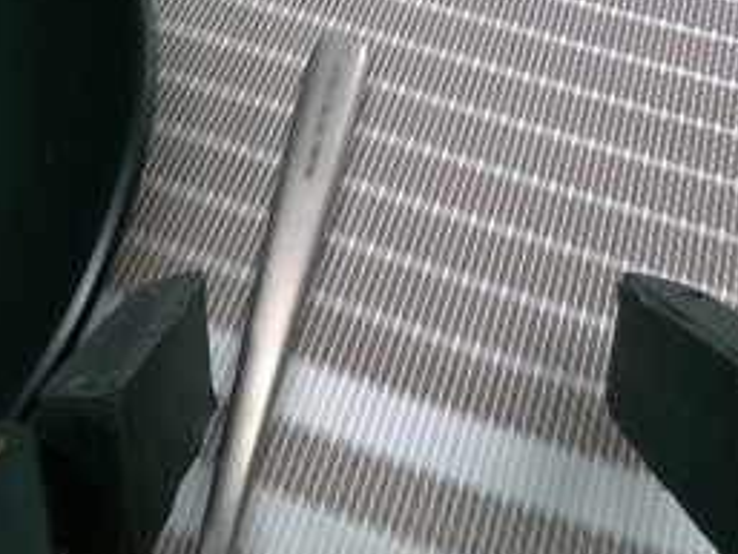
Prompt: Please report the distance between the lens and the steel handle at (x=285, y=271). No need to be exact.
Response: Somewhere near 12 cm.

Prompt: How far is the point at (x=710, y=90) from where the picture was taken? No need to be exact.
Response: Maybe 14 cm.

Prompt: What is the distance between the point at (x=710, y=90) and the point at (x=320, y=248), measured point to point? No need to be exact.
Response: ~9 cm

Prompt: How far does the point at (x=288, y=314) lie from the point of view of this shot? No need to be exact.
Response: It's 11 cm away.

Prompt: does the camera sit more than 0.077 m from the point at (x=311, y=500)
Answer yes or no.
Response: Yes

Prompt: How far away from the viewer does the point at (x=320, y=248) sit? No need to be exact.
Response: Around 12 cm.

